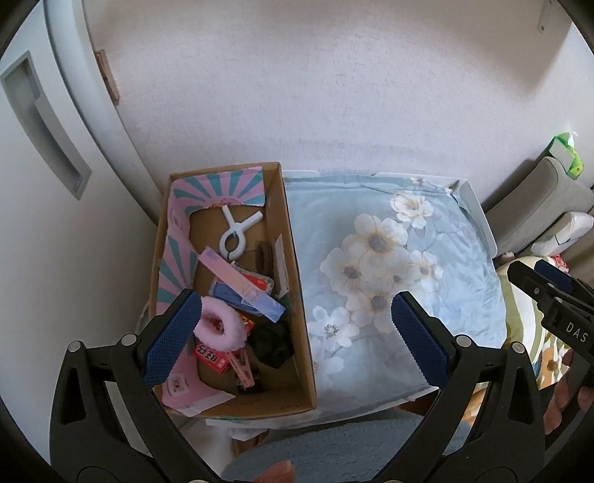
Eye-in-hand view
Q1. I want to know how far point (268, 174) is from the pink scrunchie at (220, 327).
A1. 24.0 centimetres

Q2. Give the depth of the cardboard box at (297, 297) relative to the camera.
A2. 25.6 centimetres

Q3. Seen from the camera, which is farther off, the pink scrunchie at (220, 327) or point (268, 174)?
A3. Point (268, 174)

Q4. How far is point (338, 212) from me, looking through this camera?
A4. 43.7 centimetres

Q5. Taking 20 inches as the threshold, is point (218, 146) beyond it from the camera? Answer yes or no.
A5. No

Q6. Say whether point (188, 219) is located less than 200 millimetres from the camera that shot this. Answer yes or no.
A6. No

